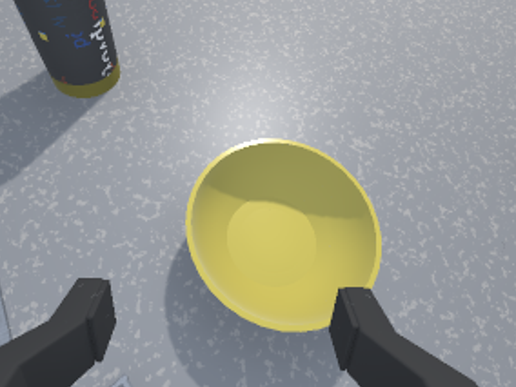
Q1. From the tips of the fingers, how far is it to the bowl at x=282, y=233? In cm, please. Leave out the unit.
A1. 10.4

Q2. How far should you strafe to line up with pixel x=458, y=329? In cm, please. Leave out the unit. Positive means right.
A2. 14.6

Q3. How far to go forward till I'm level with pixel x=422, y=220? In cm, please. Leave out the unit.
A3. 11.3

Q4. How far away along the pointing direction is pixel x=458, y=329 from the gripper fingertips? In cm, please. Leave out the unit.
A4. 5.3

